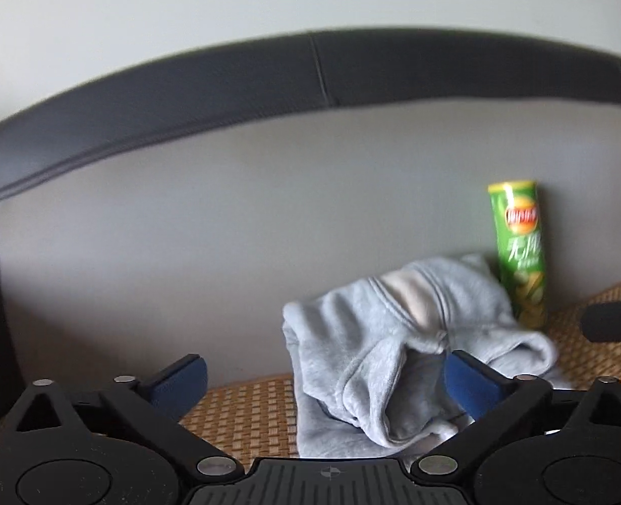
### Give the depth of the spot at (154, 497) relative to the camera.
0.049 metres

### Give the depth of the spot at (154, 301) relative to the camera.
0.455 metres

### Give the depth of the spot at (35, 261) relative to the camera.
0.434 metres

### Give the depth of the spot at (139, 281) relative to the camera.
0.448 metres

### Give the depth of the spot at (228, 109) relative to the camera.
0.415 metres

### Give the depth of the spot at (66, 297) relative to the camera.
0.443 metres

